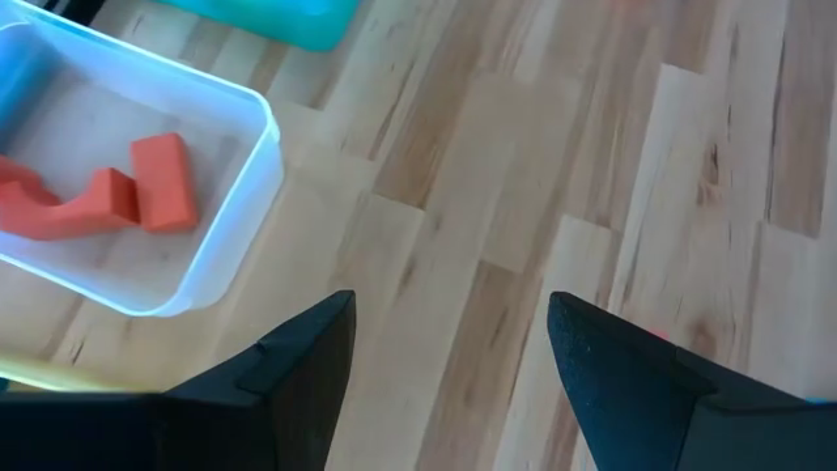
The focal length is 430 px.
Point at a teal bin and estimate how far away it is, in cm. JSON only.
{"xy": [306, 24], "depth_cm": 27.3}
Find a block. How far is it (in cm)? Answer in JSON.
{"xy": [161, 162], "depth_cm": 25.9}
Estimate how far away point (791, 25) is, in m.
0.33
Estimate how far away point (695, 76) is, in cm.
31.6
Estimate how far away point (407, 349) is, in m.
0.26
